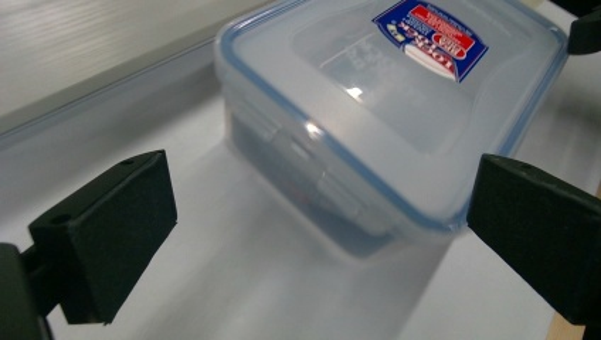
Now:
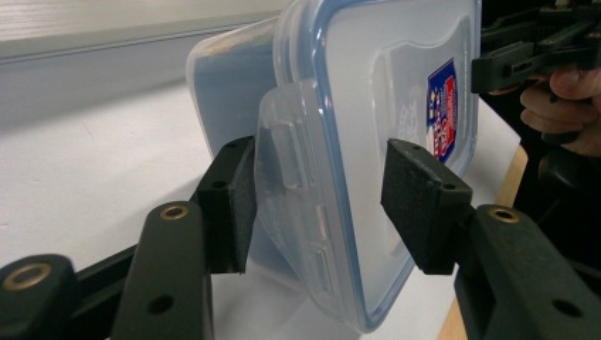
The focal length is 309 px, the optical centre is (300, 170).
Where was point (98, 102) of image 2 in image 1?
[179, 113]
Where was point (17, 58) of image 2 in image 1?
[108, 86]
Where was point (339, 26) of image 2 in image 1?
moved
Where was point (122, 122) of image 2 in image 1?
[203, 128]
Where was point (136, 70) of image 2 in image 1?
[204, 73]
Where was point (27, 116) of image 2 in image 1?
[127, 138]
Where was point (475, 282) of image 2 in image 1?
on the gripper
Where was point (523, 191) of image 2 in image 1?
out of view
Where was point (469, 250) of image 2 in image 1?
on the gripper
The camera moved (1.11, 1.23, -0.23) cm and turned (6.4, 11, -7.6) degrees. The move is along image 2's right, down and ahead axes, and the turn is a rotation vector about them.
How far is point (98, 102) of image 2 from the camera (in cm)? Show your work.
Match in image 1: (179, 113)
Lens distortion: small
Without the rotation = (179, 113) rotated by (-6.4, -11, 7.6) degrees = (115, 124)
Parallax in y = 124 - 102 = 22 px
Pixels from centre = 124 - 170 = -46 px
Depth = (focal length * move down - pixels from centre * move ahead) / parallax = (309 * 1.23 - (-46) * (-0.23)) / 22 = (380.07 - 10.58) / 22 = 369.49 / 22 = 16.8 cm
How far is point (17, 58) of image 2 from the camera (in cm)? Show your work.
Match in image 1: (108, 86)
Lens distortion: small
Without the rotation = (108, 86) rotated by (-6.4, -11, 7.6) degrees = (35, 81)
Parallax in y = 81 - 58 = 23 px
Pixels from centre = 81 - 170 = -89 px
Depth = (focal length * move down - pixels from centre * move ahead) / parallax = (309 * 1.23 - (-89) * (-0.23)) / 23 = (380.07 - 20.47) / 23 = 359.6 / 23 = 15.6 cm
